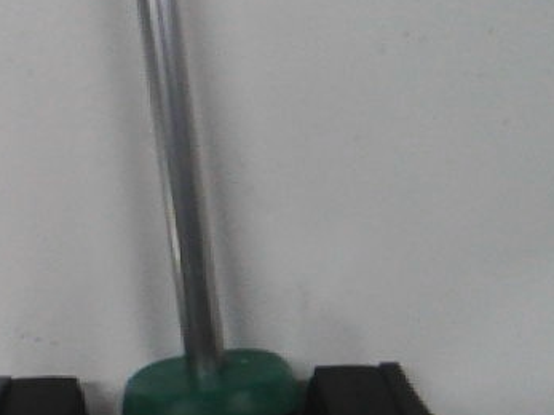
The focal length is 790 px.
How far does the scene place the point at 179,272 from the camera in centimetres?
11.7

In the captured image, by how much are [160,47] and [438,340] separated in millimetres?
66

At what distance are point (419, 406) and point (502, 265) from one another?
4.0 centimetres

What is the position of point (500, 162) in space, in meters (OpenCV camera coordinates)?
(0.036, -0.007, 0.133)

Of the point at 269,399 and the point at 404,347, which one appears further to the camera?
the point at 404,347

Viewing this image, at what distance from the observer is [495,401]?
5.35 inches

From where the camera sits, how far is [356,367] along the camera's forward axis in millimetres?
112

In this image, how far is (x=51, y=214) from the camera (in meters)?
0.13

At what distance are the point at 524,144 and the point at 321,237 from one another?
3.6 centimetres

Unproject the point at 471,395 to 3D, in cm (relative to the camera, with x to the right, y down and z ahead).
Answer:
(3.2, 3.1, 13.6)

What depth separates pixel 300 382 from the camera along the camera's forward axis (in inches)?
5.05

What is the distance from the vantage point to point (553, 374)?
136 millimetres

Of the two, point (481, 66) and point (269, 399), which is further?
point (481, 66)

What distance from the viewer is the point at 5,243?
0.13m

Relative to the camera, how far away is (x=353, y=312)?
0.13 metres

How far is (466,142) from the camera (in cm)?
13.2

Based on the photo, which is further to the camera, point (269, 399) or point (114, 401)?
point (114, 401)

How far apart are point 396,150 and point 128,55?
0.152 ft

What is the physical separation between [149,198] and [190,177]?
0.045 ft

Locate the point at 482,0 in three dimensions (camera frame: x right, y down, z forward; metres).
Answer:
(0.032, -0.033, 0.131)

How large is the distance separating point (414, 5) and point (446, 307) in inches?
1.94
